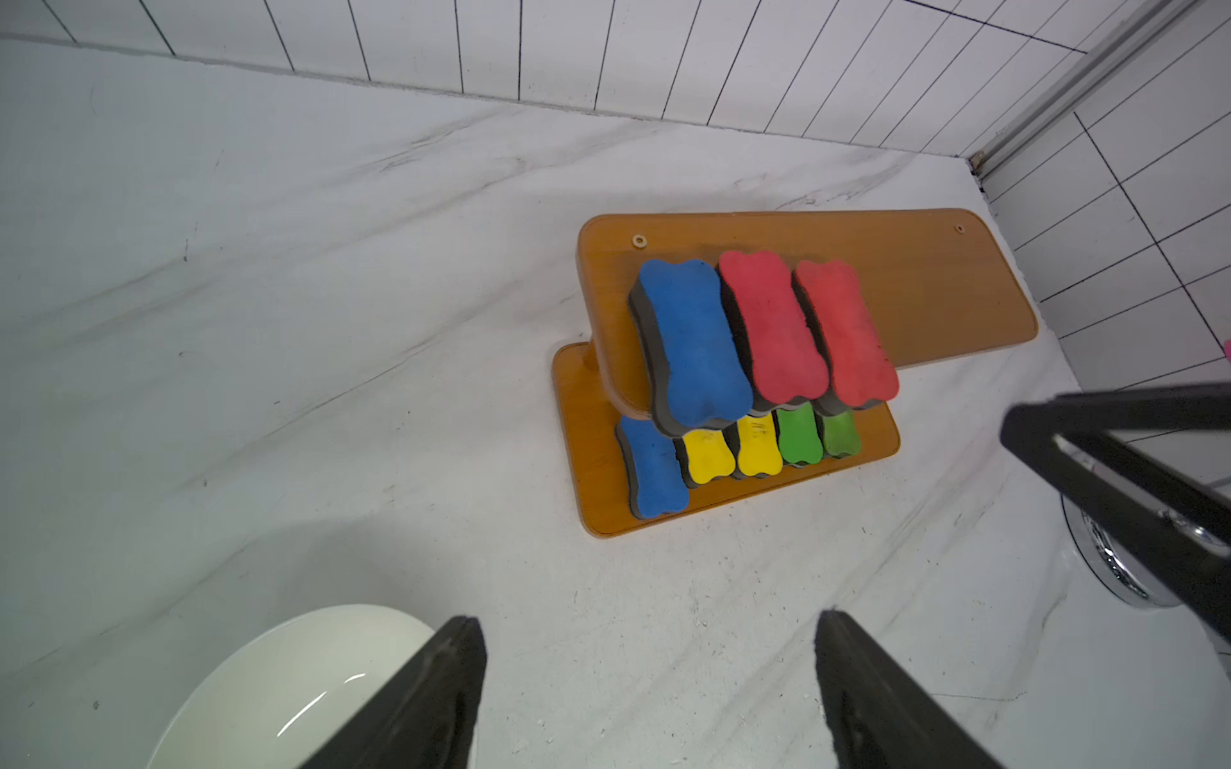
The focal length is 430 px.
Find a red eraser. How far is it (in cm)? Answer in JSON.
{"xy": [861, 370], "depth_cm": 19.4}
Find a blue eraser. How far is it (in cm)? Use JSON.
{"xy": [656, 476], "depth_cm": 29.0}
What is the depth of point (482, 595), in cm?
26.5
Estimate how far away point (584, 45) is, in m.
0.386
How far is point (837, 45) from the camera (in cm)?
45.1
